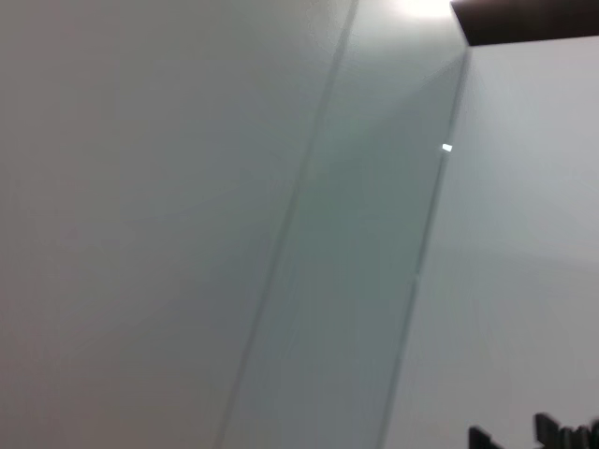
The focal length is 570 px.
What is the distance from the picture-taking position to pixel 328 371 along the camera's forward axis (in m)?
0.81

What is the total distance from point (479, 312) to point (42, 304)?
2.257 feet

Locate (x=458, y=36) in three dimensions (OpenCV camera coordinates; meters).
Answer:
(0.321, -0.371, 1.120)

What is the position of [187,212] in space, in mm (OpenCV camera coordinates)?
(-102, -14, 554)

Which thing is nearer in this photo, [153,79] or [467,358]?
[153,79]

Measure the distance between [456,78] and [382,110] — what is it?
0.32m

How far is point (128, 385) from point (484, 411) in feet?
1.86

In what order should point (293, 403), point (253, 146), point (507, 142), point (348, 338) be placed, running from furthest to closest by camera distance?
point (507, 142) → point (348, 338) → point (293, 403) → point (253, 146)

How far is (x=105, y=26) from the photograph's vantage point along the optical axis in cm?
45.9

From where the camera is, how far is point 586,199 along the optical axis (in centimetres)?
90.8

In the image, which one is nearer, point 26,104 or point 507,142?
point 26,104

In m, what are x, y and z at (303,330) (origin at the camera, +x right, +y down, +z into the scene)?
(0.014, 0.136, 0.745)

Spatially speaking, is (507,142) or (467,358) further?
(507,142)

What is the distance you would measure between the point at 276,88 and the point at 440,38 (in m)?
0.52

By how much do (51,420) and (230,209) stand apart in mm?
262

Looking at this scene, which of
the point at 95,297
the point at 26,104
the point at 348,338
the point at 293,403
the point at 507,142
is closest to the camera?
the point at 26,104

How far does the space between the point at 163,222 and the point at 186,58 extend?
155 mm

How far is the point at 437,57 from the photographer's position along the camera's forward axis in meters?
1.05

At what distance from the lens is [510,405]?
0.84 m

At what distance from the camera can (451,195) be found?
102.3 centimetres

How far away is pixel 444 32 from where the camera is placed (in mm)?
1063

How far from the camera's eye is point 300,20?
0.69 meters

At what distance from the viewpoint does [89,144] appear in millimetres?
458
